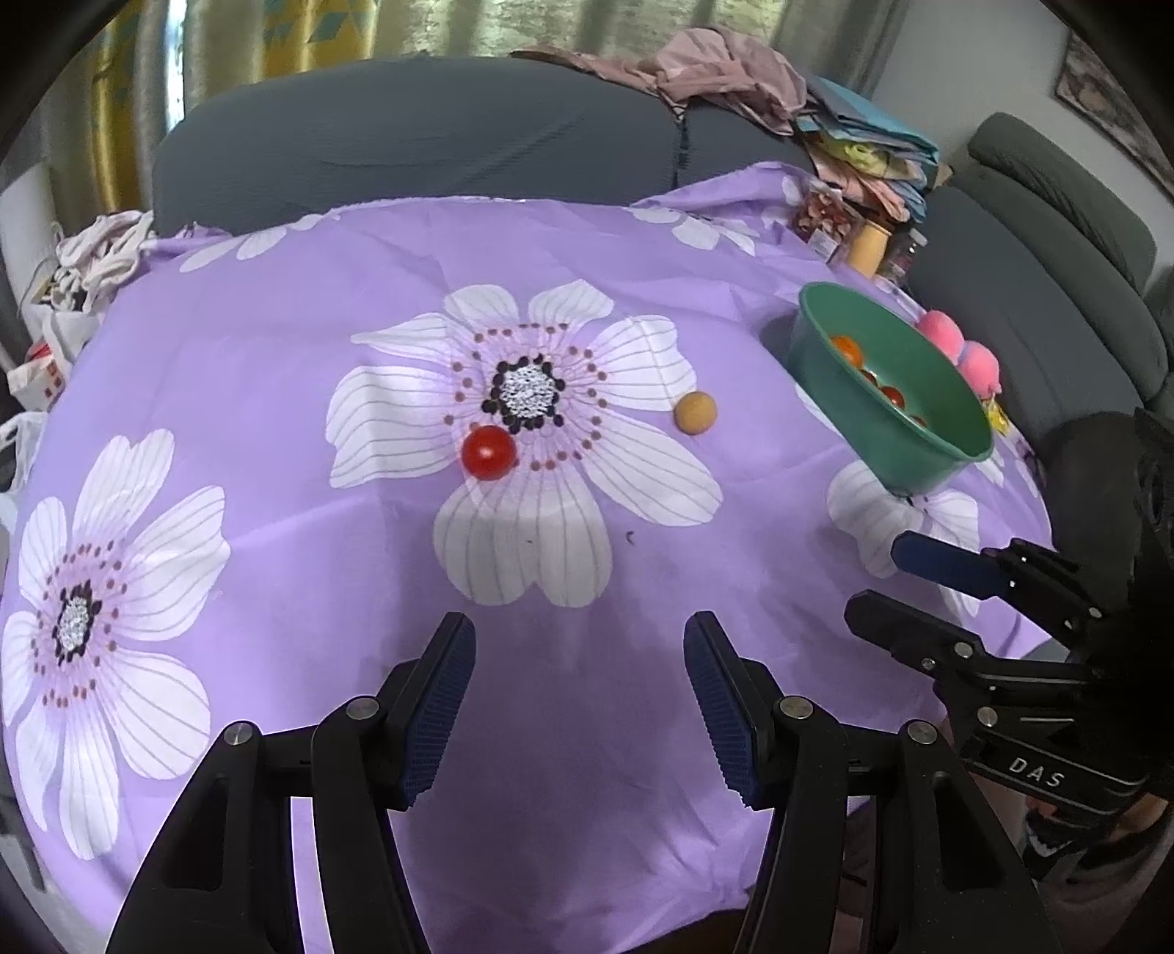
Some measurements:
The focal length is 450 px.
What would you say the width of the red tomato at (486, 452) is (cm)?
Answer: about 2.9 cm
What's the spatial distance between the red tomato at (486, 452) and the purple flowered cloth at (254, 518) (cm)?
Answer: about 12.4 cm
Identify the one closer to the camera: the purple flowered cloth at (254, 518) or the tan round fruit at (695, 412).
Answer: the purple flowered cloth
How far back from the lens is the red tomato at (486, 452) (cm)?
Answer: about 21.7 cm
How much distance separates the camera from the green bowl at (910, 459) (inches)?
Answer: about 9.5 in
